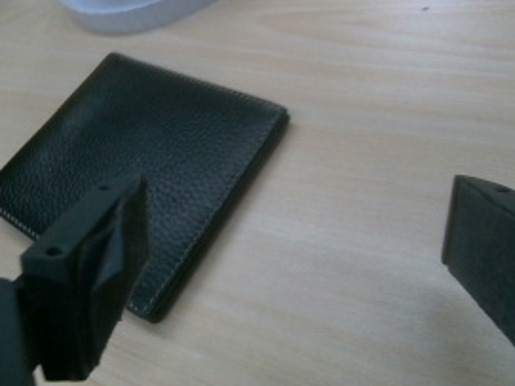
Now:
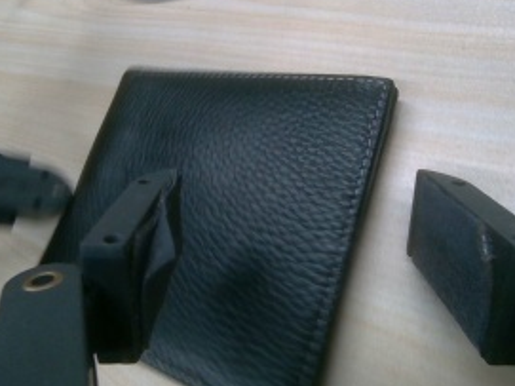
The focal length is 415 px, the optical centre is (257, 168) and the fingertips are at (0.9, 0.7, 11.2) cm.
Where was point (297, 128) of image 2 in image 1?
[214, 125]
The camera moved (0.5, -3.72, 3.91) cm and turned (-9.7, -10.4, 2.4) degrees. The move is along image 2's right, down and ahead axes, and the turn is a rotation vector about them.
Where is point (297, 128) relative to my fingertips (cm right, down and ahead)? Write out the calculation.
Match in image 1: (214, 125)
Lens distortion: small
Without the rotation = (214, 125) rotated by (9.7, 10.4, -2.4) degrees = (286, 52)
Shift in y = 52 - 128 = -76 px
Pixels from centre = 52 - 168 = -116 px
Depth = (focal length * move down - pixels from centre * move ahead) / shift = (415 * (-3.72) - (-116) * 3.91) / (-76) = (-1543.8 - (-453.56)) / (-76) = -1090.24 / (-76) = 14.3 cm
Right of the camera = (x - centre x) * depth / focal length = (297 - 257) * 14.3 / 415 = 1.4 cm
Down from the camera = (y - centre y) * depth / focal length = (128 - 168) * 14.3 / 415 = -1.4 cm
From the fingertips = (right, down, depth) - fingertips = (1.4, -1.4, 14.3) - (0.9, 0.7, 11.2) = (0.5, -2.1, 3.1) cm
Between the fingers? no
